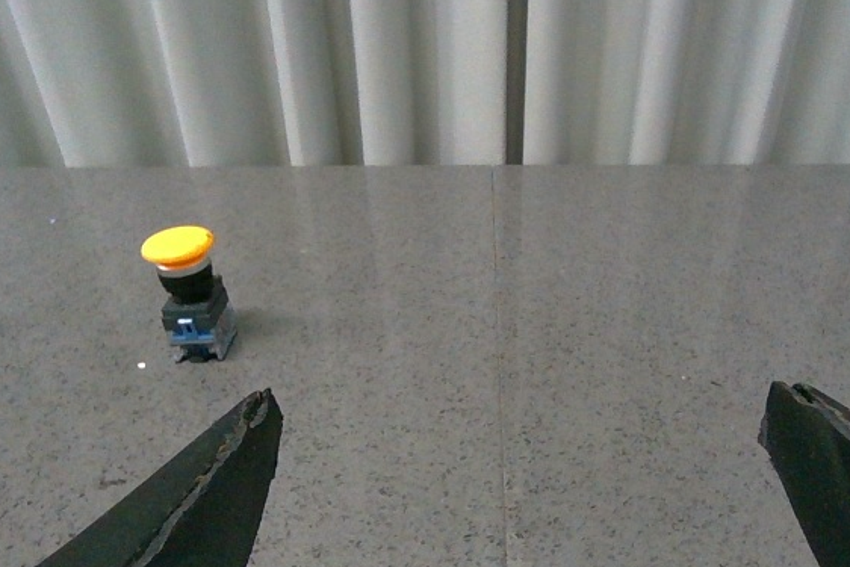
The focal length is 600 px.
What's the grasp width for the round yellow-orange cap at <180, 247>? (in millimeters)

39 mm.

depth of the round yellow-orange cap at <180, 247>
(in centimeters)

33.3 cm.

